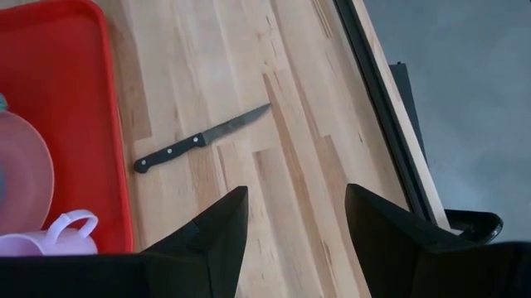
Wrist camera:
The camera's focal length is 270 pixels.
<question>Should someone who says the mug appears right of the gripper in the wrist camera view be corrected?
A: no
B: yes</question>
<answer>B</answer>
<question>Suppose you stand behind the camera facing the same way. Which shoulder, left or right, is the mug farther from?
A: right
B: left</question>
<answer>A</answer>
